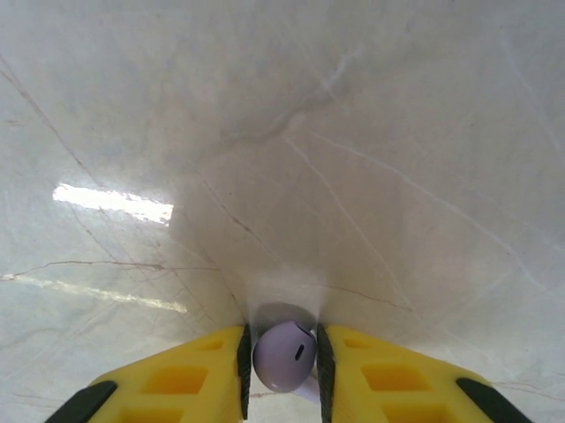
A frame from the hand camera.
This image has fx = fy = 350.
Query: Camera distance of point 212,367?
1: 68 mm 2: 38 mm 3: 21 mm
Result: 1
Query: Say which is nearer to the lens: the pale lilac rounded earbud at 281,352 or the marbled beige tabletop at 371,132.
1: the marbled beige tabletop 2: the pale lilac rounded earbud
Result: 1
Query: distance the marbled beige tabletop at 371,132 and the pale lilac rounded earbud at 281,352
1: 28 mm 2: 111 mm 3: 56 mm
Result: 3
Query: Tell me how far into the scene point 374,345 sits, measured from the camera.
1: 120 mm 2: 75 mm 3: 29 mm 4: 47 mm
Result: 2
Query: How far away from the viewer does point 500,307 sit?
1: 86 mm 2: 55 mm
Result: 1
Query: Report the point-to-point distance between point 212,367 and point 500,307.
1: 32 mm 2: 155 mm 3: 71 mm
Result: 3
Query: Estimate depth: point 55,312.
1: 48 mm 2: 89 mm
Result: 2
